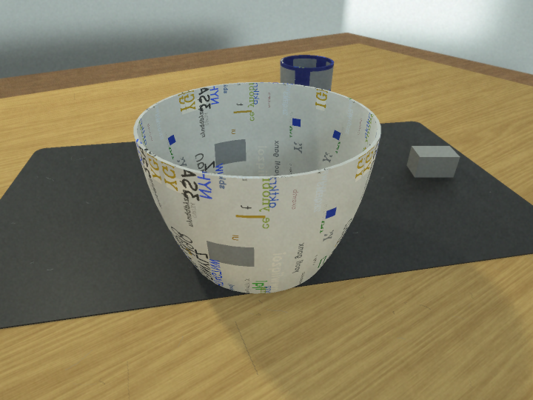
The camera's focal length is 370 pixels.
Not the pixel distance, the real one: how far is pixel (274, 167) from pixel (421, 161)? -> 15.7 cm
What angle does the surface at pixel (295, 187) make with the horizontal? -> 88 degrees
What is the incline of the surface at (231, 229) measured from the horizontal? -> 81 degrees
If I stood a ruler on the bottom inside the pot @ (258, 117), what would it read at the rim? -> 10.2 cm
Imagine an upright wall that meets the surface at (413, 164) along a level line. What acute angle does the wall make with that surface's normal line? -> 90 degrees
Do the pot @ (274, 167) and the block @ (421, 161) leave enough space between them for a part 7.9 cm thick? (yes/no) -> Yes
